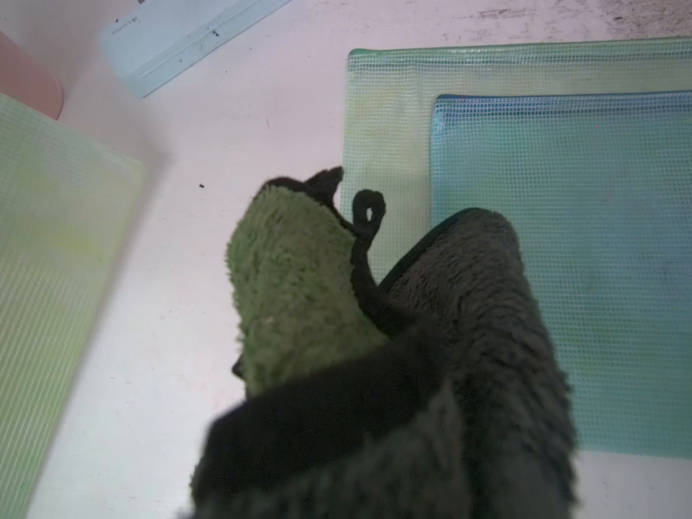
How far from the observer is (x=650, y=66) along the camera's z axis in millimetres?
260

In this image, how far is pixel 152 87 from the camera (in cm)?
26.3

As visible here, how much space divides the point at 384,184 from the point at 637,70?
0.738 feet

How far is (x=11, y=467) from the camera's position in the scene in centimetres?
19.1

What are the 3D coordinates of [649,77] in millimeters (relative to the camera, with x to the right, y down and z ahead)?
(245, -138, 258)

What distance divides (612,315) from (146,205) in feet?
1.206

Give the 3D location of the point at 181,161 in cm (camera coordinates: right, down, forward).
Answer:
(-14.9, -8.2, 25.0)

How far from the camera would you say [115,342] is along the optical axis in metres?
0.217

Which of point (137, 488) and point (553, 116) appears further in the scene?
point (553, 116)

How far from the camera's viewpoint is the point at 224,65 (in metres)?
0.272

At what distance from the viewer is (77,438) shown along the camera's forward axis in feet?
0.661

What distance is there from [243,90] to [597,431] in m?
0.365

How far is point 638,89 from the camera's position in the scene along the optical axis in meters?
0.256

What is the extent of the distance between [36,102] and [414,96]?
34.8 centimetres

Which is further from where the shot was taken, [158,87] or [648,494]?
[158,87]

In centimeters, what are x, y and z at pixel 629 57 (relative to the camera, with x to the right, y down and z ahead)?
(23.3, -15.6, 26.2)

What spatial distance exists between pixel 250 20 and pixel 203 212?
18.7 cm

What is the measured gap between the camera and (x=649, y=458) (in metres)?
0.202

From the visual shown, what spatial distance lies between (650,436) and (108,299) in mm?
395

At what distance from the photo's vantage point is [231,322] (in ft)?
0.722

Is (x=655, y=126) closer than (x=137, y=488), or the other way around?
(x=137, y=488)
